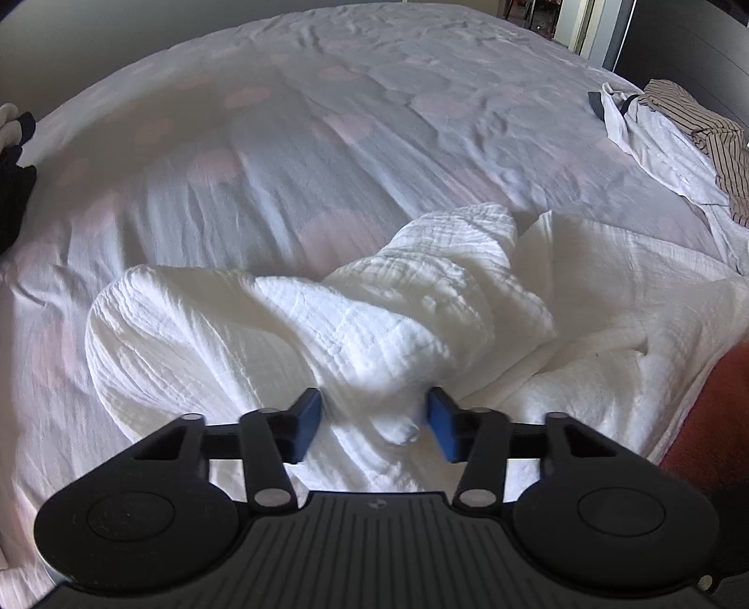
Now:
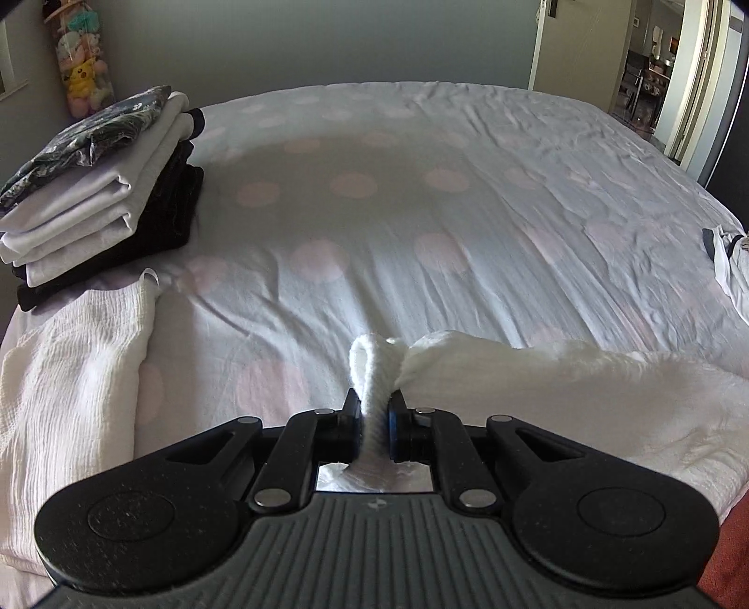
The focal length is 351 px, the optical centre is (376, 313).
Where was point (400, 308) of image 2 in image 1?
[158, 235]
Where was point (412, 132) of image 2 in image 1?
[229, 65]
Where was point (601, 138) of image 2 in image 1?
[461, 28]
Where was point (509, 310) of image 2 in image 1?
[279, 204]
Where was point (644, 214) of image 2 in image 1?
[502, 82]
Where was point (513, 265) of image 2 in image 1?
[297, 155]
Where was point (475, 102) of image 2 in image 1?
[315, 22]
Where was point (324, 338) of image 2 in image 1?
[92, 287]
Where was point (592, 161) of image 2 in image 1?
[441, 46]
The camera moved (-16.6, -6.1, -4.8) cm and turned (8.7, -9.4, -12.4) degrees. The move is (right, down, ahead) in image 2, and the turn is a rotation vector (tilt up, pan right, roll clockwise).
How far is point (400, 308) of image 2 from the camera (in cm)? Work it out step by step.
Match in image 1: (158, 235)
Lens distortion: too large to triangulate
Depth ~ 36.8 cm
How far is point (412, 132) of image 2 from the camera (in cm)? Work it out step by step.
Match in image 1: (229, 65)
Lens distortion: too large to triangulate
Depth ~ 65.7 cm
